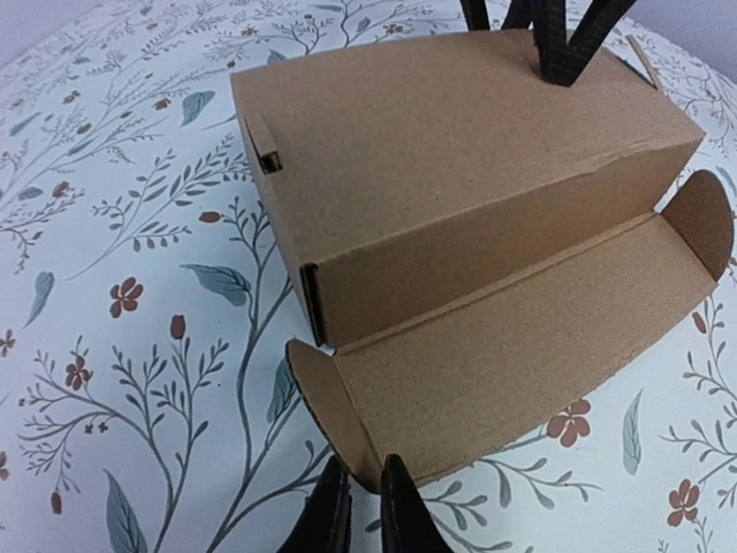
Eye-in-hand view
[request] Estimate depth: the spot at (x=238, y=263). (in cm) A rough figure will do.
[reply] 14
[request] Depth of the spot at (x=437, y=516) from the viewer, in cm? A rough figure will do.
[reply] 10
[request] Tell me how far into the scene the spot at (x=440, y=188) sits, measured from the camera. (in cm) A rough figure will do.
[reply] 10
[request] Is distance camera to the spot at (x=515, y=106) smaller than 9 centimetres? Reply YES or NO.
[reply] NO
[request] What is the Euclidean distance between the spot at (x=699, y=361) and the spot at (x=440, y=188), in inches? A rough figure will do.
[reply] 5
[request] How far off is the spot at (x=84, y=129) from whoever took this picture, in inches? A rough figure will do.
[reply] 8
